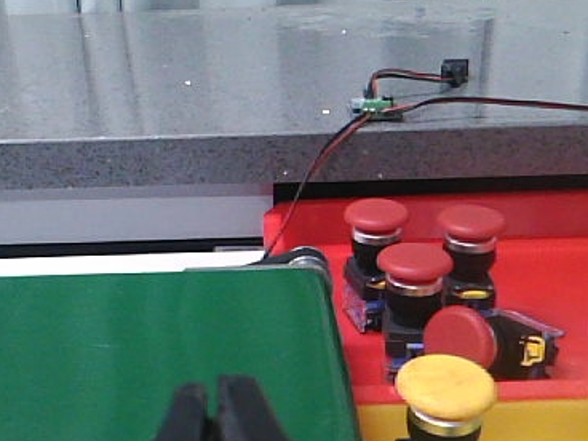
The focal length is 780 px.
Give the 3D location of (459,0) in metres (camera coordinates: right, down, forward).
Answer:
(0.223, -0.299, 1.114)

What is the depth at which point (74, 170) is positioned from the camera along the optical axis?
0.567 metres

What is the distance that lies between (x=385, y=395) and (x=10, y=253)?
352 millimetres

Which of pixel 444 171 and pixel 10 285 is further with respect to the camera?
pixel 444 171

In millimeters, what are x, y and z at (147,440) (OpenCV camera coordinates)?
(-56, 84, 297)

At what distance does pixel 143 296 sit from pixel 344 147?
0.229 m

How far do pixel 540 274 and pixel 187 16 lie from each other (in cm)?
65.5

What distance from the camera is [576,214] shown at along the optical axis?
61.4cm

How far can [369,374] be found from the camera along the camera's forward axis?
1.502 ft

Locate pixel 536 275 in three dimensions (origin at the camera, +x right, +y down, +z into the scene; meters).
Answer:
(0.166, 0.038, 0.569)

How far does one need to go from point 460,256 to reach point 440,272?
0.059 metres

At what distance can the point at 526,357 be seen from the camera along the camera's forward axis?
0.421m

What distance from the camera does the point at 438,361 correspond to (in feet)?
1.093

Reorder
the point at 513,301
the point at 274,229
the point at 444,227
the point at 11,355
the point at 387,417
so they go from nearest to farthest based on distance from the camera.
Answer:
1. the point at 11,355
2. the point at 387,417
3. the point at 444,227
4. the point at 513,301
5. the point at 274,229

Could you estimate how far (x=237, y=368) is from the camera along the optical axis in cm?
34.3

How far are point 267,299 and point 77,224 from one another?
10.24 inches

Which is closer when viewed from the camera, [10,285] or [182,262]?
[10,285]

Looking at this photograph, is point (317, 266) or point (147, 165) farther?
point (147, 165)

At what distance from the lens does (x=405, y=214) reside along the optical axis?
47.8 cm

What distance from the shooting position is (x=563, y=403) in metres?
0.389

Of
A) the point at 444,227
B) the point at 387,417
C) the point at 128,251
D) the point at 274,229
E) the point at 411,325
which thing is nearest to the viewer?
the point at 387,417

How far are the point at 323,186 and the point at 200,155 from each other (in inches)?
3.96

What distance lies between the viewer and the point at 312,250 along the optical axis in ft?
1.481
